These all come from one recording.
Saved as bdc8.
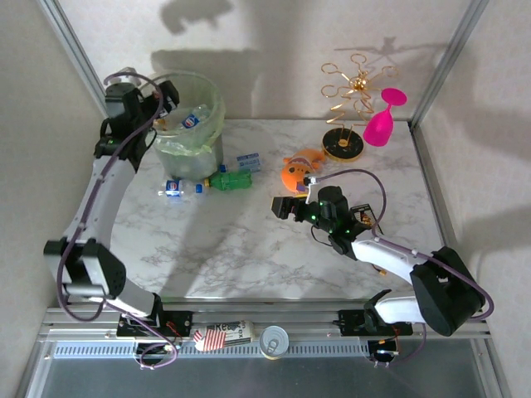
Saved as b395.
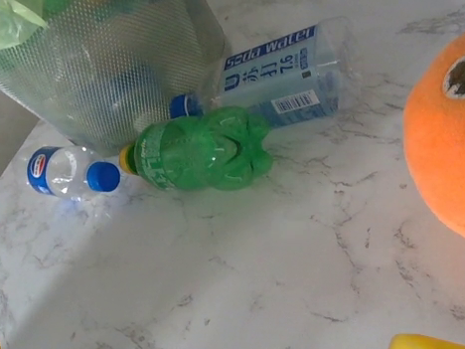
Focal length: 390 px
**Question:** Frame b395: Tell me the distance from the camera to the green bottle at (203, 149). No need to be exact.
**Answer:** 28 centimetres

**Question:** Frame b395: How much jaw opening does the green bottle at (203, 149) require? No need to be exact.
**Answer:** 5 centimetres

